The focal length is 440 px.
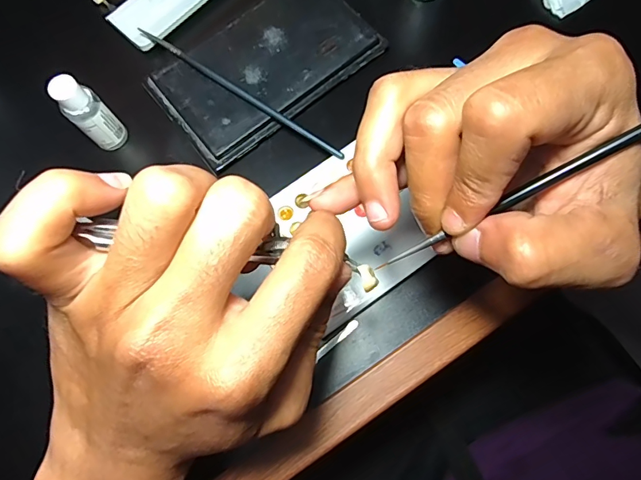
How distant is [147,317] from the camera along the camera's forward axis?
0.13 m

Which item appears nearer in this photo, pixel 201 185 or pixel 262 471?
pixel 201 185

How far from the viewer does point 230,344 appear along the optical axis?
13.2 cm

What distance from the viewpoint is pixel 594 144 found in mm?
146

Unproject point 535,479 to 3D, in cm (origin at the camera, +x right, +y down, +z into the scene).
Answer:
(18.9, 21.0, 38.9)

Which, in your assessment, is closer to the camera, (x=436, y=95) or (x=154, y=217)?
(x=154, y=217)

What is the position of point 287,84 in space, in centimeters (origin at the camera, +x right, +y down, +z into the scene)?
(-2.3, -10.8, 30.6)

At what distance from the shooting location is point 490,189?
0.471ft

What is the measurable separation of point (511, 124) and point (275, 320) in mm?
90

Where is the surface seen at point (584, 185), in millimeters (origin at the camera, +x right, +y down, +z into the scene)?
(91, -19, 152)

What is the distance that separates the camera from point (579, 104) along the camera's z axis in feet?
0.43

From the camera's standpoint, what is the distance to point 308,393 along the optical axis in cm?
17.5

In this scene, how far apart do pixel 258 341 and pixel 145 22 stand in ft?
0.95

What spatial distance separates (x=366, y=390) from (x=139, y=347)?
170 millimetres

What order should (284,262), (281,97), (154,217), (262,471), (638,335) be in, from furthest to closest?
(638,335) → (281,97) → (262,471) → (284,262) → (154,217)

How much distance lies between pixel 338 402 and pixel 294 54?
0.770 ft

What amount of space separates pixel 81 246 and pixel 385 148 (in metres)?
0.10

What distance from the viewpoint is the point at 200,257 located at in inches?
5.01

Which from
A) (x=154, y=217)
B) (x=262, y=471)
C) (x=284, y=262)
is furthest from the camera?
(x=262, y=471)

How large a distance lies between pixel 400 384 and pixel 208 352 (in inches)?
6.40

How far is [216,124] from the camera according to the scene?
11.83 inches

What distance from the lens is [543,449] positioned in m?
0.41

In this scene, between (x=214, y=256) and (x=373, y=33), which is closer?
(x=214, y=256)
